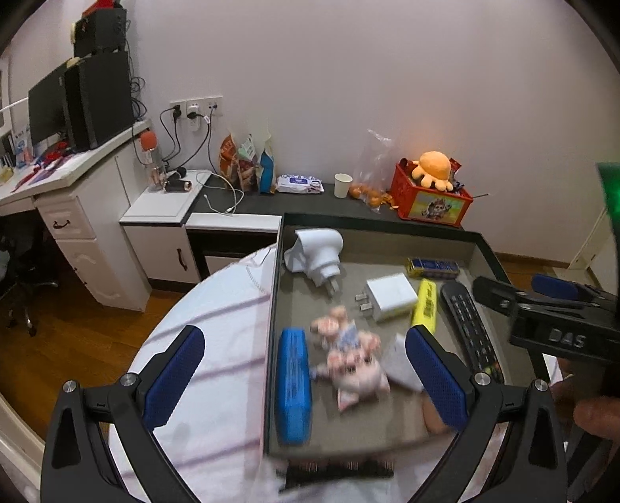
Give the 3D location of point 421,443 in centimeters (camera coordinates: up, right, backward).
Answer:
(-16.6, 9.9, -14.7)

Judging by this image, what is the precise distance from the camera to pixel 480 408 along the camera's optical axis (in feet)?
0.16

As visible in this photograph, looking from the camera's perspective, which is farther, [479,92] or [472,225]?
[472,225]

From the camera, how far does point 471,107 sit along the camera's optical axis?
0.79 metres

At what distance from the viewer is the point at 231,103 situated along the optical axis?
833 millimetres

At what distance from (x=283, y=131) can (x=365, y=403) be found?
0.99m

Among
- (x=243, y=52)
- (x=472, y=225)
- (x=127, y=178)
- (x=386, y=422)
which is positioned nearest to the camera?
(x=386, y=422)

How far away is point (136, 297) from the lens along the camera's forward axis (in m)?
0.89

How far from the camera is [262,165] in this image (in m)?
0.89

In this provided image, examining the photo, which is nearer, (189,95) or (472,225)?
(189,95)

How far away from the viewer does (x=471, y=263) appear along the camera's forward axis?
29.9 centimetres

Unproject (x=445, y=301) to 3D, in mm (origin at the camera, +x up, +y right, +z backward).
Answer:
(-57, 157, -246)

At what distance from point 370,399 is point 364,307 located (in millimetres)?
98

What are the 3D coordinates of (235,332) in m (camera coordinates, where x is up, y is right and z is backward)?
(-0.077, -0.071, -0.217)

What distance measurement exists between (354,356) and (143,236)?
0.94 meters

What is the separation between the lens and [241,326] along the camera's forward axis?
0.727 feet

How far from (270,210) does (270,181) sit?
0.14 meters

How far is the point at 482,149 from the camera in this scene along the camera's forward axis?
0.93 metres

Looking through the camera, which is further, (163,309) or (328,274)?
(163,309)

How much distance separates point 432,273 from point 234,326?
9.49 inches

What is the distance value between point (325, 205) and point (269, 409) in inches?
34.47

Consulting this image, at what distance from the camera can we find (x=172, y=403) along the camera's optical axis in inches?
2.65

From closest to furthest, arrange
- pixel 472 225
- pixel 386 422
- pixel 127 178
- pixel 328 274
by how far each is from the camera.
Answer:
1. pixel 386 422
2. pixel 328 274
3. pixel 127 178
4. pixel 472 225
